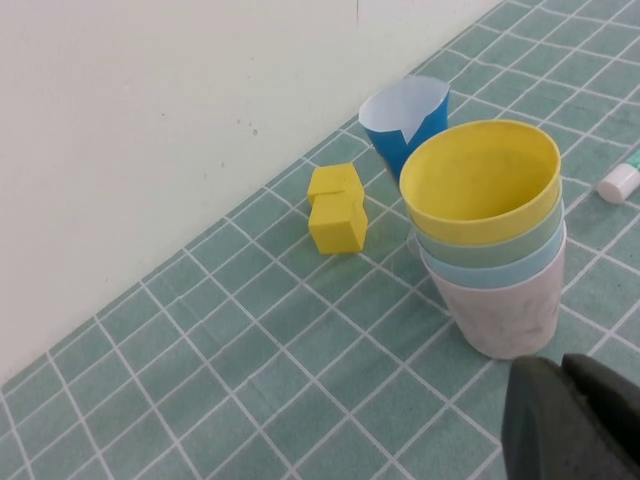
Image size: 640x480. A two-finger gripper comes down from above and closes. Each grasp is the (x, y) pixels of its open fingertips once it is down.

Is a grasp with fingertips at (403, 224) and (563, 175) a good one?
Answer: Yes

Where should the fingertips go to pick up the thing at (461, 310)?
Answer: [[404, 225], [572, 191]]

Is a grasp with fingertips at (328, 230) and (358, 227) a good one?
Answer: No

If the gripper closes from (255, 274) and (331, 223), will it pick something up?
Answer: No

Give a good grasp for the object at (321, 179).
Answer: [[305, 223], [378, 210]]

